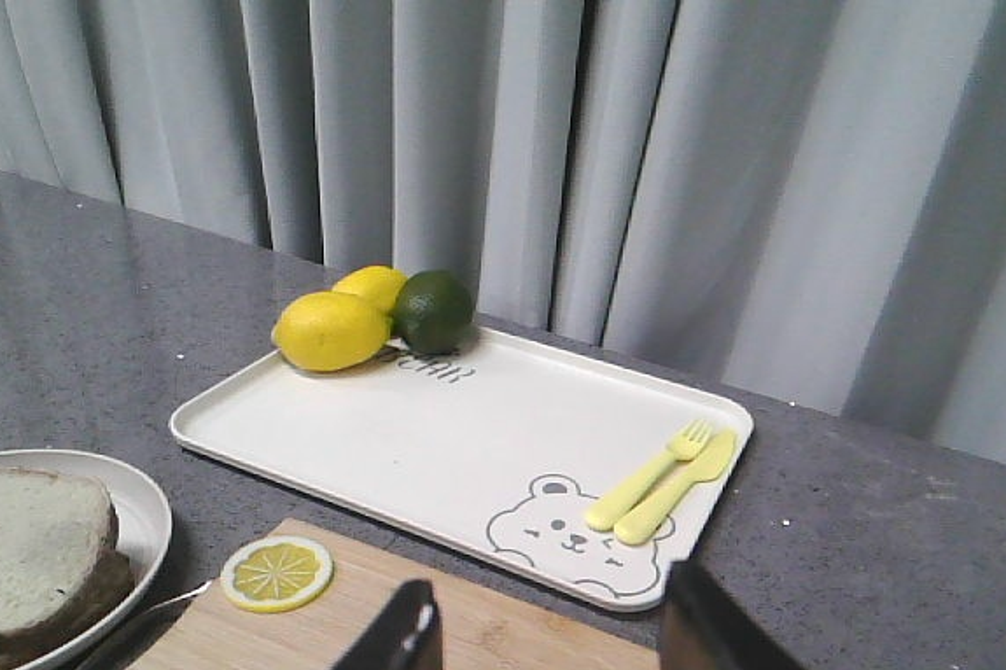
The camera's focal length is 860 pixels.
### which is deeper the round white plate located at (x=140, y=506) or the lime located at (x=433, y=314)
lime

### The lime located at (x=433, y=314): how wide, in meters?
0.067

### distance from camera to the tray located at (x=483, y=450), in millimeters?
625

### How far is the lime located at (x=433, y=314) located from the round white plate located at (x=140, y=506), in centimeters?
27.1

